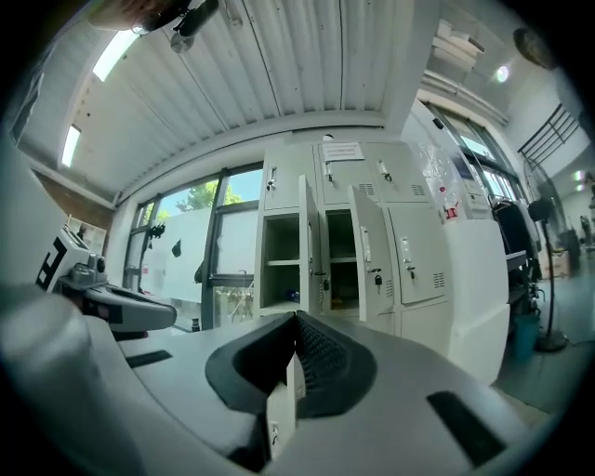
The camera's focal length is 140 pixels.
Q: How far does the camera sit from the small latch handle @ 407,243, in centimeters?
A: ~51.8 cm
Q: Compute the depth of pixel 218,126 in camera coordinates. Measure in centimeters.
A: ~139.7 cm
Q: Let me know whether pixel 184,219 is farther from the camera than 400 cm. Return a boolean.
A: False
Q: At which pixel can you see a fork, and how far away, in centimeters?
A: I can't see the fork here.
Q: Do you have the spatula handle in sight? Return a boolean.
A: False
